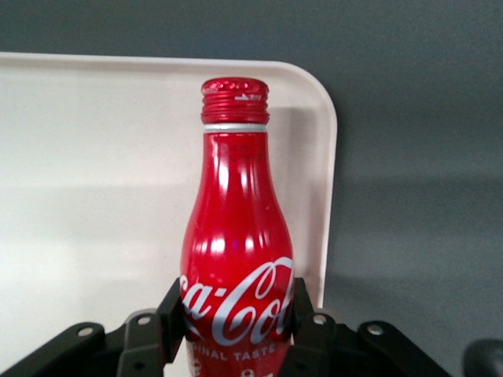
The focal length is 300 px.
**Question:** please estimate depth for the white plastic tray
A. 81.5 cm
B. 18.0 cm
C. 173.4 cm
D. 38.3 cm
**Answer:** B

